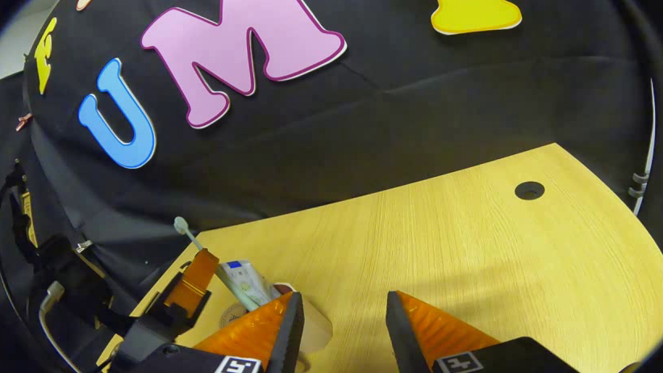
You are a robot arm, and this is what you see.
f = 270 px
If I'm looking through this camera, how far away is the cup at [314, 328]? Tell me briefly.
Answer: About 26.7 cm from the camera.
Which object lies further away from the lens, the spot at [383, 140] or the spot at [331, 33]? Tell me briefly.
Answer: The spot at [383, 140] sits farther back.
What's the depth to the spot at [477, 227]? Tell me briefly.
Answer: Roughly 33.9 cm from the viewpoint.
The spot at [153, 41] or the tabletop at [467, 262], which one's closer? Tell me briefly.
Answer: The tabletop at [467, 262] is nearer.
Less than 20 cm between the lens and the spot at [417, 282]? Reply YES or NO.
Answer: NO
